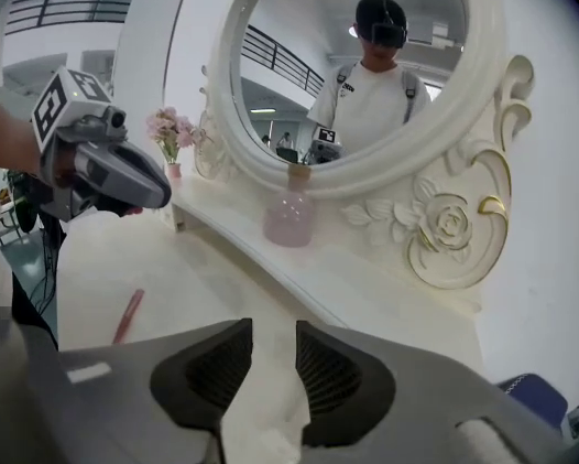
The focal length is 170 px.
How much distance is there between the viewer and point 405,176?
174 mm

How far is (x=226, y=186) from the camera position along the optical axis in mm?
381

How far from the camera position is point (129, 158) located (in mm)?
137

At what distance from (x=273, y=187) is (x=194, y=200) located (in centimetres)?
17.8

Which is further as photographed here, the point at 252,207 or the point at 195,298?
the point at 252,207

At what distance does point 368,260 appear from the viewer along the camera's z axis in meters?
0.22

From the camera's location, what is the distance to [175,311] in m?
0.19

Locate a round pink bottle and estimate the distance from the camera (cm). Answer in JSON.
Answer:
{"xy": [291, 219], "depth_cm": 21.8}

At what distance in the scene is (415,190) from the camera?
0.17m

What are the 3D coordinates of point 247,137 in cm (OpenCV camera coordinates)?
(-8.6, -20.1, 32.1)

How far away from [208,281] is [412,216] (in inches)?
12.28

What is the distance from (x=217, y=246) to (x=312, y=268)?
0.777 ft

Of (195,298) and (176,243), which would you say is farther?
(176,243)

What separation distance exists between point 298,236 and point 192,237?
0.27 metres

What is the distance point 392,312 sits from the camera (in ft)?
0.48

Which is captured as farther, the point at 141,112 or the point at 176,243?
the point at 141,112

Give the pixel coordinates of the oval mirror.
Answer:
[362, 64]

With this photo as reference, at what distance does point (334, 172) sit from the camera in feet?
0.71

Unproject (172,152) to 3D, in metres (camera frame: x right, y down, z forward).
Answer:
(-0.347, -0.247, 0.411)
